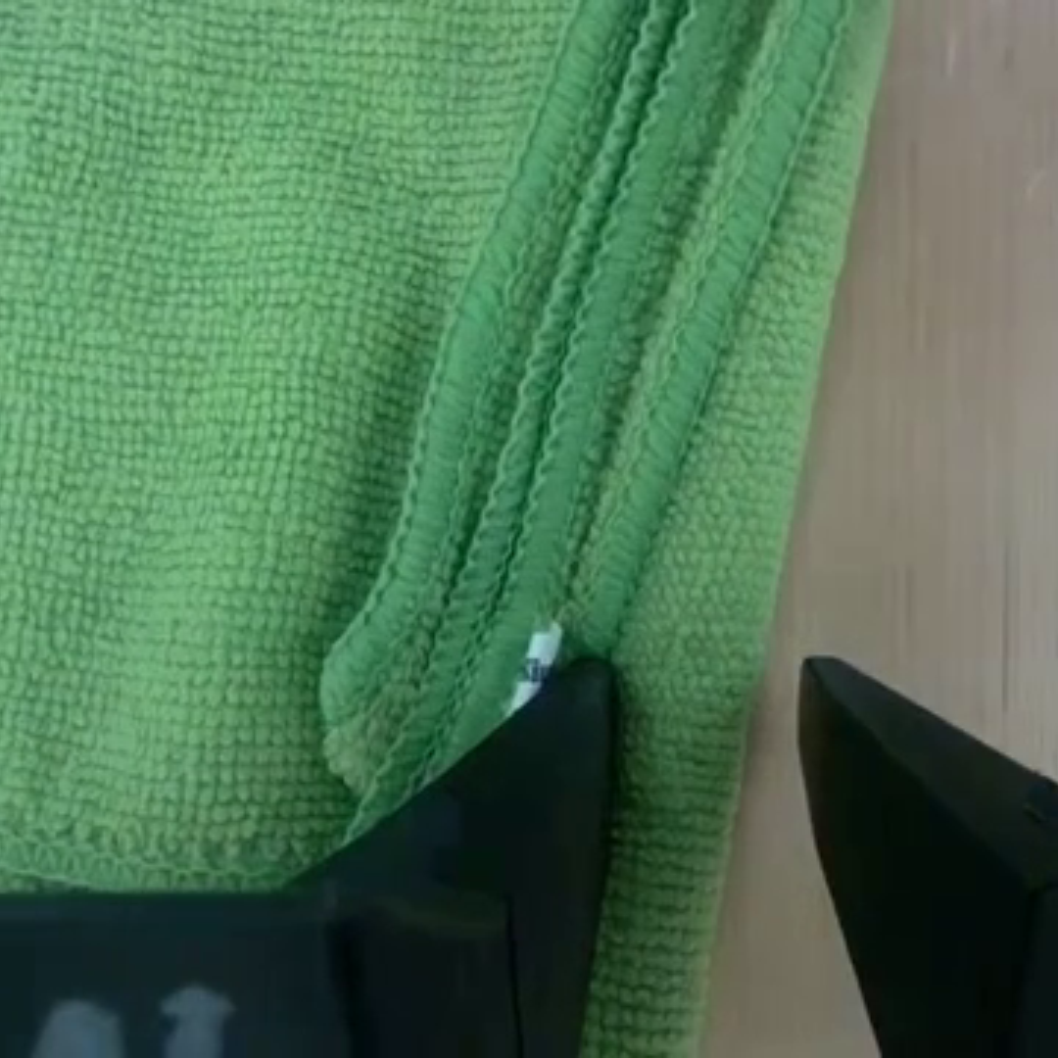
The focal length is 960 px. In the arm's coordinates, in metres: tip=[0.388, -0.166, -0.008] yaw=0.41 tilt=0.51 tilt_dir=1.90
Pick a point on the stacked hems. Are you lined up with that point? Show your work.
Stacked hems: pixel (498, 630)
Spot straight below the gripper: (695, 705)
Gap right in the image ≈ -0.024 m
Gap up in the image ≈ 0.008 m
Image right, in the arm's axes = (cos(yaw), sin(yaw)) = (cos(0.41), sin(0.41)) = (0.917, 0.399)
Image up, in the arm's axes = (-sin(yaw), cos(yaw)) = (-0.399, 0.917)
Move = gap right × image right + gap up × image up = -0.024 × (0.917, 0.399) + 0.008 × (-0.399, 0.917) = (-0.025, -0.002) m
Goal = tip + move = (0.388, -0.166) + (-0.025, -0.002) = (0.363, -0.168) m
Distance to move = √((-0.025)² + (-0.002)²) = 0.025 m
Lined up (within 0.02 m)? 0.025 ≥ 0.02, so no
